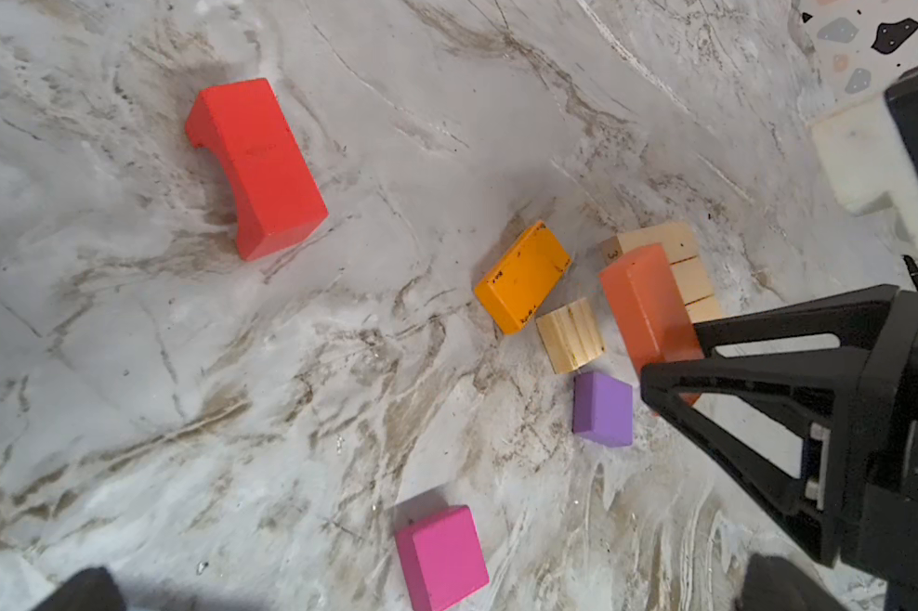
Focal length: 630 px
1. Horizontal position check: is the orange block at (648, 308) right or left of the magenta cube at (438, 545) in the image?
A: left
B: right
B
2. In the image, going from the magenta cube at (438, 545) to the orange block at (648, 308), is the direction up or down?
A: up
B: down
A
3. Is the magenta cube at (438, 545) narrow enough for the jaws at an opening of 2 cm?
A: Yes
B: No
B
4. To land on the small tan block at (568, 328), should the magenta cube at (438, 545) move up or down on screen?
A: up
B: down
A
